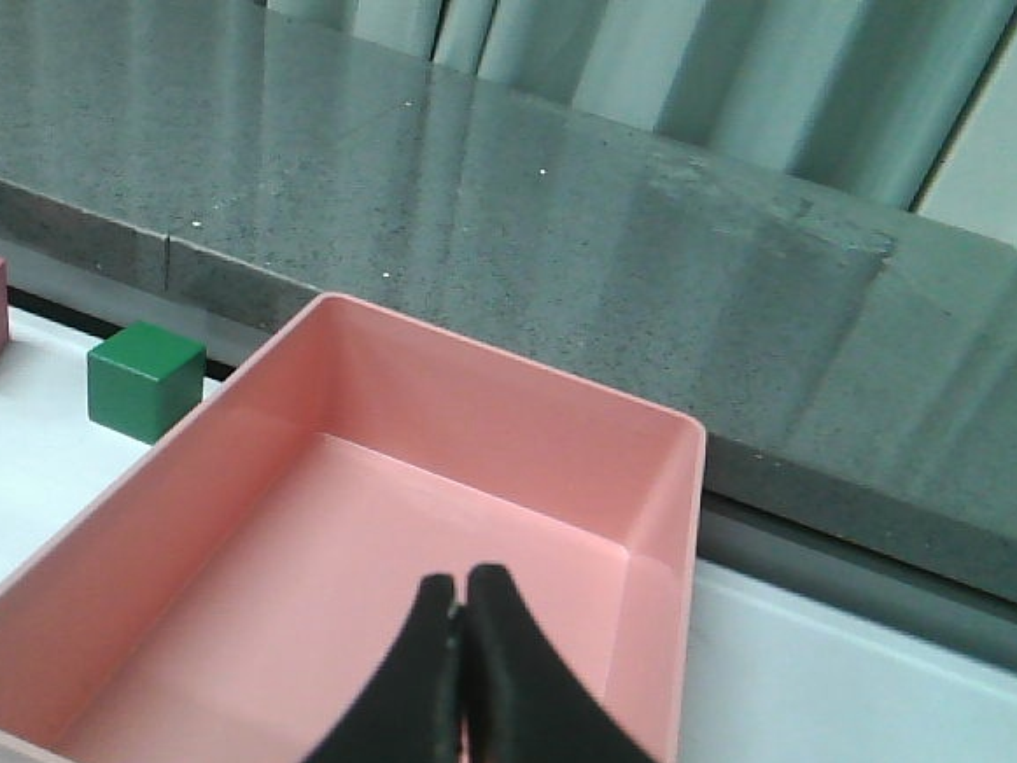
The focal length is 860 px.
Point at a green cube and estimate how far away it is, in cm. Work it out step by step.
Position in the image: (146, 368)
Edges: (123, 431), (162, 330)
Span in pixels = sqrt((162 - 123)^2 + (431 - 330)^2) = 108 px
Real span ≈ 6.6 cm
Depth = focal length * real span / span in pixels = 860 * 6.6 / 108 = 52.6 cm
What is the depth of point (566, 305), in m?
0.601
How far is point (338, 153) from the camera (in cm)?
74.1
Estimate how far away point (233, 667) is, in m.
0.403
